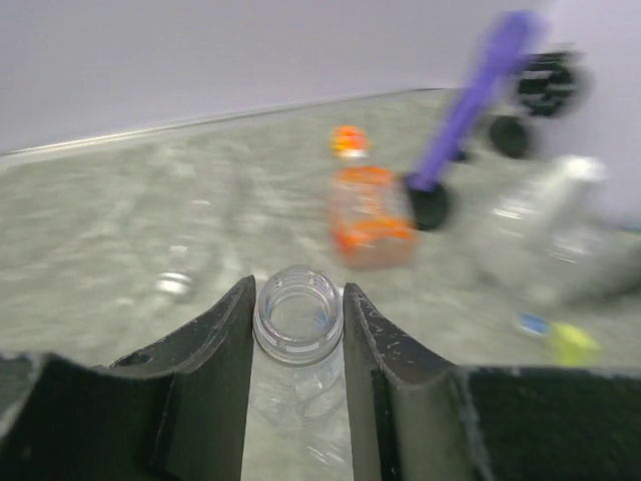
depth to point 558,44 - 28.4 in
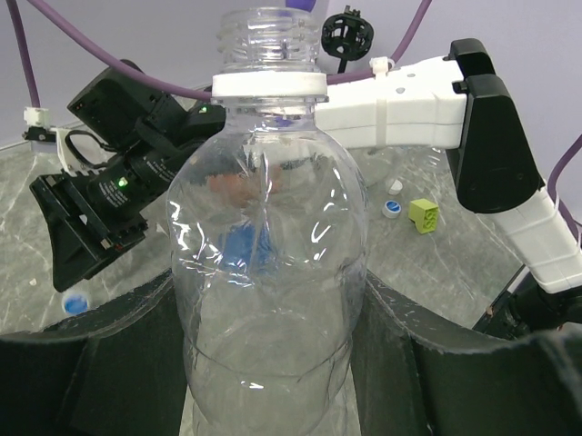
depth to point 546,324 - 19.3 in
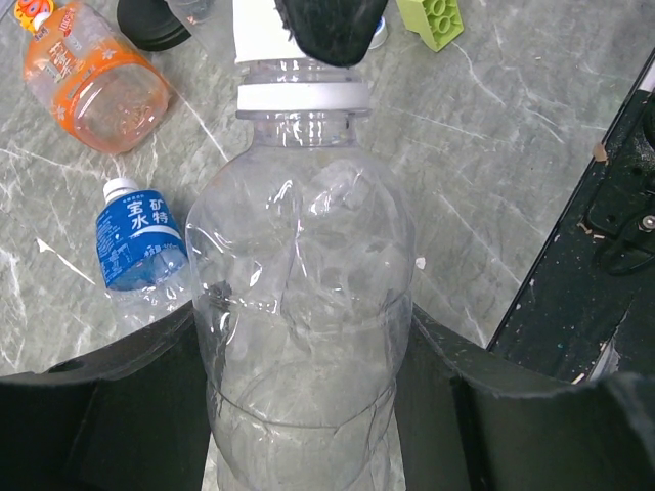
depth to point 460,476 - 3.0 in
